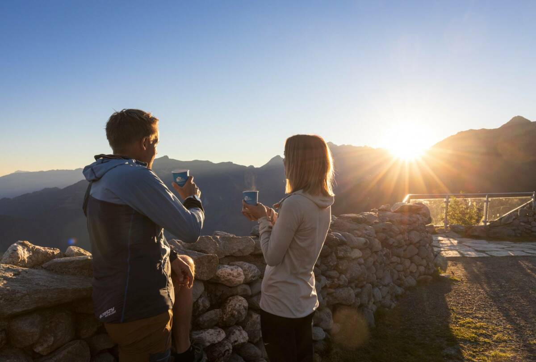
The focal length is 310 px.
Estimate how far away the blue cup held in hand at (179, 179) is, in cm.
188.5
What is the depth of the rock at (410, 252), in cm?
606.2
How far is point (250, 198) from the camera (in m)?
2.08
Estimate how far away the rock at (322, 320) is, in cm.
378.1
